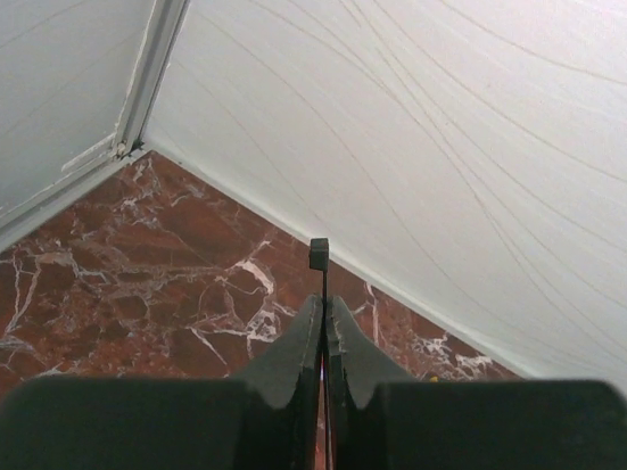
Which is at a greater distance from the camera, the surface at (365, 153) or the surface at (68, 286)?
The surface at (365, 153)
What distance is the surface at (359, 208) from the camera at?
Approximately 69.6 centimetres
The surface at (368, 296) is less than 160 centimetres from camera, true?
Yes
